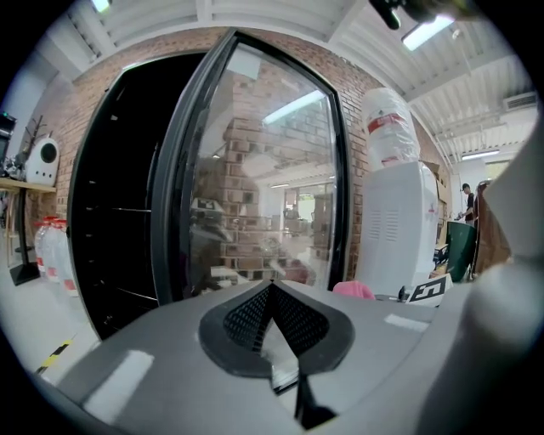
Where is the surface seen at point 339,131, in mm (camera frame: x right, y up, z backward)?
(186, 236, -289)

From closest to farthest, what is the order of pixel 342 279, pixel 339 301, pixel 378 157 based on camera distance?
pixel 339 301 < pixel 342 279 < pixel 378 157

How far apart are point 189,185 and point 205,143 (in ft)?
0.210

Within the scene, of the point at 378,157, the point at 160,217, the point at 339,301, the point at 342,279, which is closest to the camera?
the point at 339,301

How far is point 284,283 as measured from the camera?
98mm

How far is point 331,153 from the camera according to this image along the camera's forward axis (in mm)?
290

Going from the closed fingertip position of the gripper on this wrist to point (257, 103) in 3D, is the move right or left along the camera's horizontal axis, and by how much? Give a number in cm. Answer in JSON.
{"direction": "left", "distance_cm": 3.4}

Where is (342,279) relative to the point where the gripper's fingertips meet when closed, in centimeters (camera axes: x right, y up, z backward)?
(17.0, -10.4, -16.8)

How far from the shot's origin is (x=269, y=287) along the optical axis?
0.097 m

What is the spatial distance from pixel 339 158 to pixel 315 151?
7.6cm

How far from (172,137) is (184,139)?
1.3 cm

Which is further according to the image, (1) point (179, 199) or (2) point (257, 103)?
(2) point (257, 103)

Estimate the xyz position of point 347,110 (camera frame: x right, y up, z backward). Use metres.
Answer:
(0.552, 0.785, -0.694)

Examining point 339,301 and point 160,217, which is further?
point 160,217

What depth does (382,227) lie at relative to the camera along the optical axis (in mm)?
435

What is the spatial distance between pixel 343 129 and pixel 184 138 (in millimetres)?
377

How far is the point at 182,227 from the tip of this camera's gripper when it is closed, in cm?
12.0

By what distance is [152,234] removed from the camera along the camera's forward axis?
102 mm

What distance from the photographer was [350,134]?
695 millimetres

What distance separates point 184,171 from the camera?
0.126 m

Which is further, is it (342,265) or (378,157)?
(378,157)

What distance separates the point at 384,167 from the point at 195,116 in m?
0.682

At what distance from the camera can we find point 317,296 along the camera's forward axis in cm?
7.5

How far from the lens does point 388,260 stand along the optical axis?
0.396 meters

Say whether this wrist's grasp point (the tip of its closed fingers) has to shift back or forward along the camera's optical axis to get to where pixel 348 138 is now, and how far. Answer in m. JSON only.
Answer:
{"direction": "forward", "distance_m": 0.181}

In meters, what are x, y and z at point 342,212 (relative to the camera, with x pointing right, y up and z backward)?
(0.172, 0.010, -0.287)

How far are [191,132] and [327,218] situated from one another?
0.298 metres
